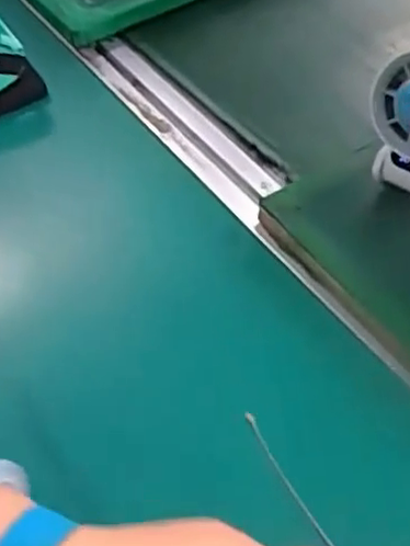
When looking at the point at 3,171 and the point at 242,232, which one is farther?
the point at 3,171

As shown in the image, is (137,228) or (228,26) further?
(228,26)

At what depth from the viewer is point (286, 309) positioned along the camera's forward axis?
425 millimetres

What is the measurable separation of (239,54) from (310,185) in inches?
8.75

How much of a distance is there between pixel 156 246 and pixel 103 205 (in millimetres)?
51

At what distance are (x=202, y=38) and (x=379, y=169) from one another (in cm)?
26.9

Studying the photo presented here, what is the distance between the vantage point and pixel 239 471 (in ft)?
1.44

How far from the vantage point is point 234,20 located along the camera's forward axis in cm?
62.9

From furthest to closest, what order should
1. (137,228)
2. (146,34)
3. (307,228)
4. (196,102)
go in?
(146,34) → (196,102) → (137,228) → (307,228)

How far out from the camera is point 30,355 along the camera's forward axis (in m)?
0.49

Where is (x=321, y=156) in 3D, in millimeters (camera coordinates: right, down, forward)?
(84, -83, 493)

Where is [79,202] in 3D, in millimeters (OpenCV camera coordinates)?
(-90, -51, 497)

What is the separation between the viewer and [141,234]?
18.87 inches

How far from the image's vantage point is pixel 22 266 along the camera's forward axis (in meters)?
0.50

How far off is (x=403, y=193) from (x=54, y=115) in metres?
0.27

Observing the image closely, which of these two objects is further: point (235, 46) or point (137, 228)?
point (235, 46)

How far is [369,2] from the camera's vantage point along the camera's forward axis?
63.0 centimetres

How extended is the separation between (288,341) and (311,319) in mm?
22

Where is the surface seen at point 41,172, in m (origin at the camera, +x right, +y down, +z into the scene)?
(-0.120, -0.073, 0.509)

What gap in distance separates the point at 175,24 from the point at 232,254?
0.27m

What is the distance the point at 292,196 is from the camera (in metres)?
0.44

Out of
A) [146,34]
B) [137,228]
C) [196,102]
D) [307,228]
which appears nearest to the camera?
[307,228]

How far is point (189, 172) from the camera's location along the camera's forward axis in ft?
1.58
